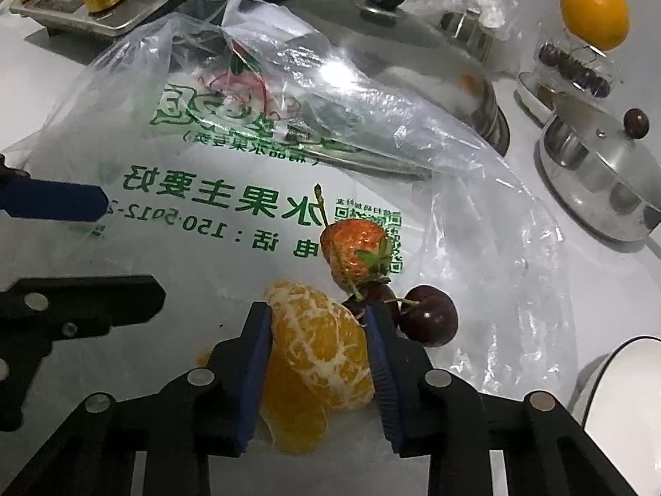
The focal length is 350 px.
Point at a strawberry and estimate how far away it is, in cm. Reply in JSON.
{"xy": [355, 245], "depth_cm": 15.5}
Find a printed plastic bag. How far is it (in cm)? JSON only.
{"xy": [209, 124], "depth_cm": 22.5}
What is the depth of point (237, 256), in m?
0.174
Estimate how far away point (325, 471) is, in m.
0.111
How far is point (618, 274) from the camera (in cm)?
21.9
